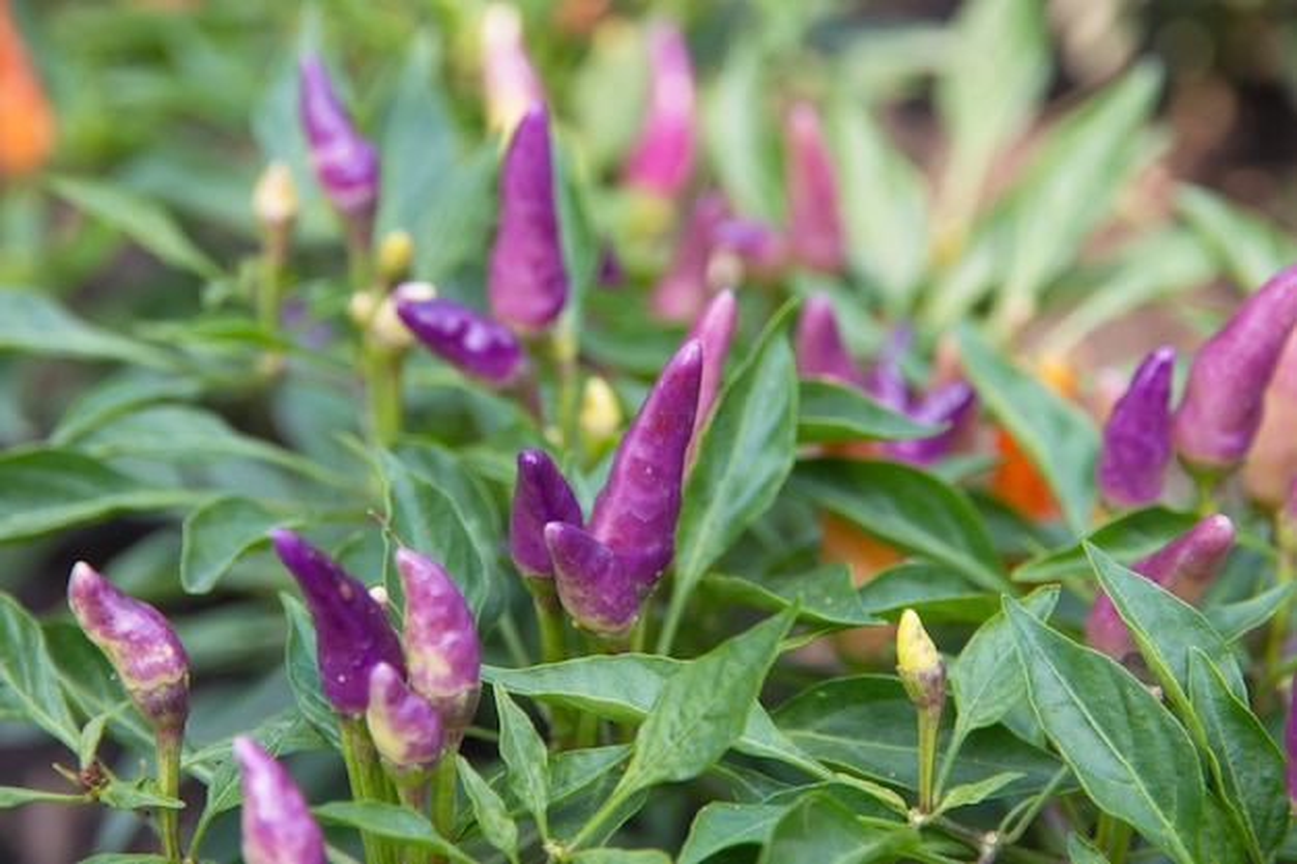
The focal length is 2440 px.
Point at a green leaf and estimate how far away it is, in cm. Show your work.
Location: (734, 463)
Endpoints: (659, 649), (792, 305)
Apparent size = sqrt((792 - 659)^2 + (649 - 305)^2) = 369 px
Actual size: about 4.9 cm
Distance = focal length * actual size / apparent size = 2440 * 4.9 / 369 = 32.4 cm
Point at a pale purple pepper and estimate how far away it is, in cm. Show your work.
Location: (651, 473)
Endpoints: (626, 570), (686, 342)
Apparent size = sqrt((686 - 626)^2 + (570 - 342)^2) = 236 px
Actual size: about 2.9 cm
Distance = focal length * actual size / apparent size = 2440 * 2.9 / 236 = 30.0 cm
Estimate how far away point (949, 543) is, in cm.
34.6
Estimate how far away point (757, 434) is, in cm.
32.8
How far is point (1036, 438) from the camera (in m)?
0.361
